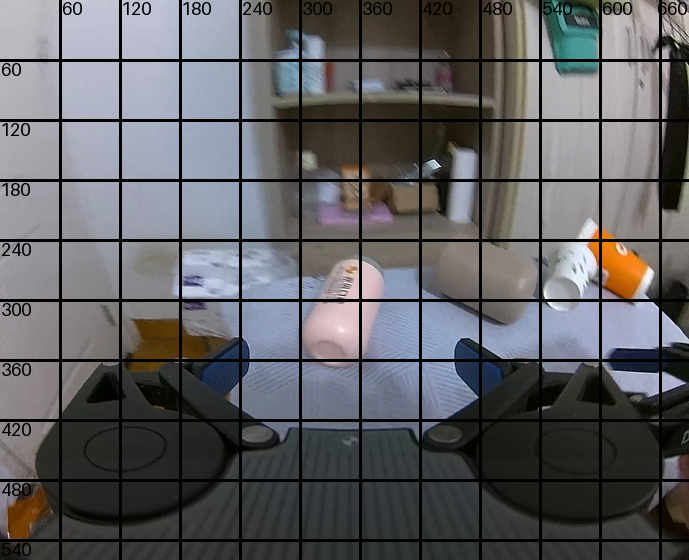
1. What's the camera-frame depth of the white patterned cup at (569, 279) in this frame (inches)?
It's 12.4 inches away.
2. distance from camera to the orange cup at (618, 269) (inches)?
Its depth is about 13.3 inches.
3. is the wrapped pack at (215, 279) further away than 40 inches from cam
no
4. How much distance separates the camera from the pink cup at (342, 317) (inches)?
It's about 10.7 inches away.
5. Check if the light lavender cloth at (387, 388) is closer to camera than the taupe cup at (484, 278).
yes
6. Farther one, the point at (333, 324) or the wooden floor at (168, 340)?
The more distant is the wooden floor at (168, 340).
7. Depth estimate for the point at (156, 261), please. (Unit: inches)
Estimated at 43.6 inches.
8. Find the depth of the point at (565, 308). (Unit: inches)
13.3 inches or so.
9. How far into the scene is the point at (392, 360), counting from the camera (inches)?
11.6 inches or so.
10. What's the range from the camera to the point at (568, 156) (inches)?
I'd say 22.3 inches.
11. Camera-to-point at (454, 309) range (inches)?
Depth: 14.1 inches.
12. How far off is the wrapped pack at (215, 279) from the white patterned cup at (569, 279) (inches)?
About 31.1 inches, straight-line.
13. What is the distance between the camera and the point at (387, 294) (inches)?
The camera is 15.1 inches from the point at (387, 294).
